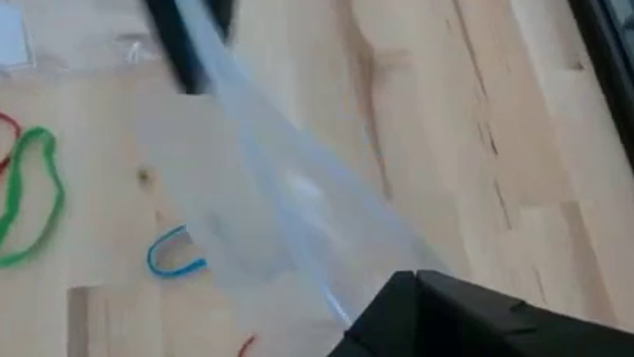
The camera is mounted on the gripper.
**Is the spot at pixel [122, 260] or the spot at pixel [320, 46] the nearer one?**
the spot at pixel [122, 260]

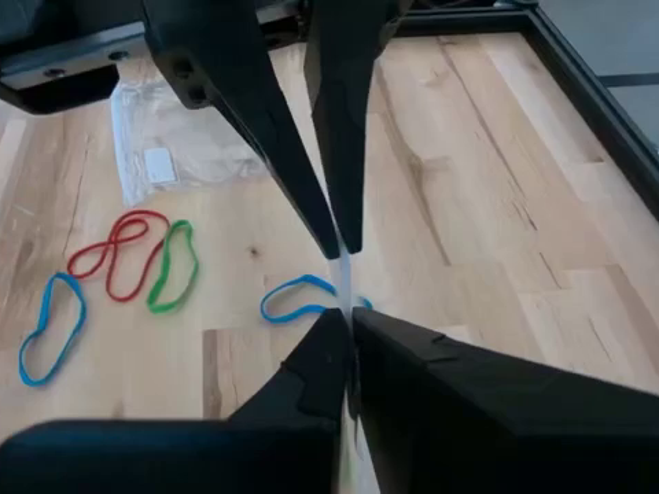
**Is the spot at pixel [442, 63] or the spot at pixel [380, 467] the nearer one?**
the spot at pixel [380, 467]

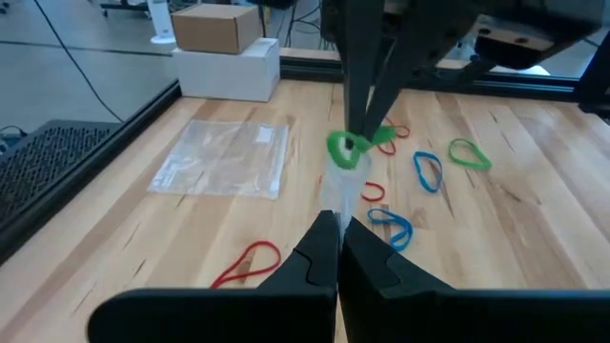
**Is the spot at pixel [594, 241] or the spot at pixel [262, 88] the nearer one?**
the spot at pixel [594, 241]

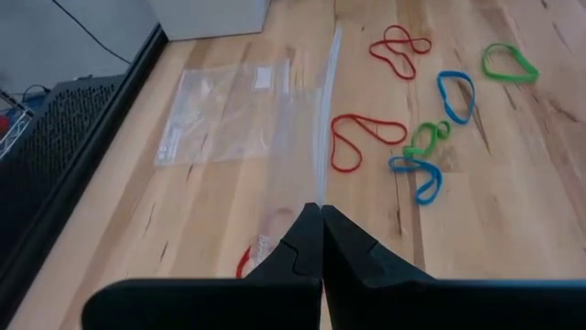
**Is the spot at pixel [92, 280] or the spot at pixel [385, 38] the nearer one?**
the spot at pixel [92, 280]

